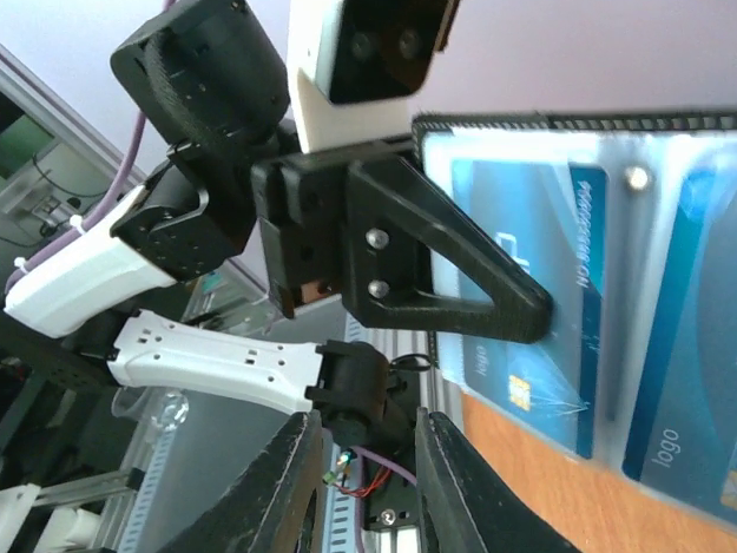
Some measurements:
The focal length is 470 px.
Distance of pixel x=202, y=485 relative to pixel x=257, y=348 in mm? Leave out the unit.

335

please estimate depth for pixel x=18, y=380
I need it in mm. Leave out the unit.

3036

Less than 950 millimetres between the lens and pixel x=257, y=348?

Yes

I need to know which of pixel x=313, y=349 and pixel x=145, y=56 is farther from the camera.

pixel x=313, y=349

I want to know how far pixel x=313, y=349 is from pixel x=18, y=380. I need it in mm. Leave out the unit.

3489

